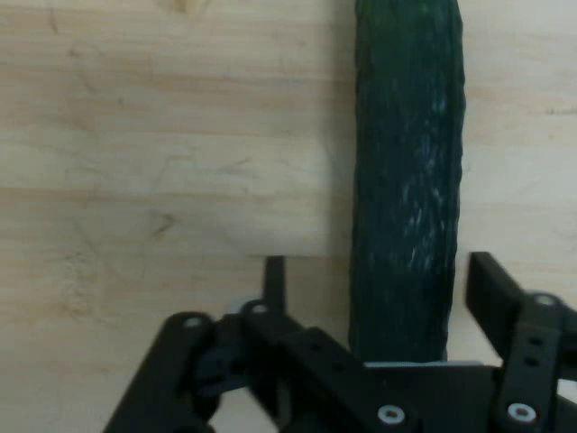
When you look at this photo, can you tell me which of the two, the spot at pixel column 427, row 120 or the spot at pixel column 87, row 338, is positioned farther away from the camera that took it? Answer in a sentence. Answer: The more distant is the spot at pixel column 87, row 338.
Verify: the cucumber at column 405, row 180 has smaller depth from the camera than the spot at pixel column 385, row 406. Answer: no
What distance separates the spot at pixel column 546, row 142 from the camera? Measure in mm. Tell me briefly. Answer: About 240 millimetres from the camera.
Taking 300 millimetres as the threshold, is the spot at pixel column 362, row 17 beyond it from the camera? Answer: no
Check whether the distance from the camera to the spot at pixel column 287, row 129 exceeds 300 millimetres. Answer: no
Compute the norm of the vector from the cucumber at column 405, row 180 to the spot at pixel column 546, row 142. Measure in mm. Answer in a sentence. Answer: It's about 87 millimetres.
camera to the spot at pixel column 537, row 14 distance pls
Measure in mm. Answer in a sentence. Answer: It's roughly 244 millimetres from the lens.
